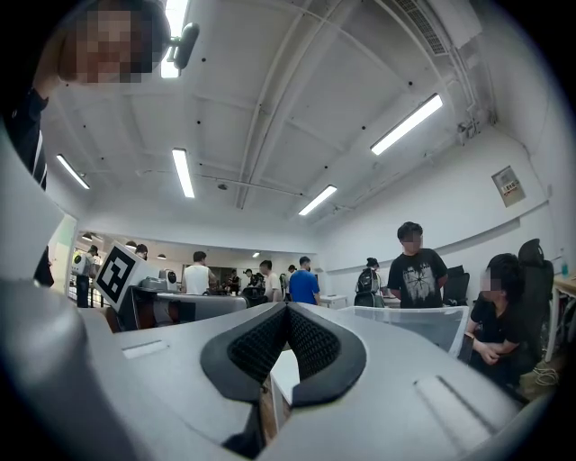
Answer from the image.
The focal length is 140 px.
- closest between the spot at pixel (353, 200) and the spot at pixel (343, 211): the spot at pixel (353, 200)
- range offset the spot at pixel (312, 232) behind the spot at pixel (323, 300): 1.81 m
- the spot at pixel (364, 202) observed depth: 3.32 m
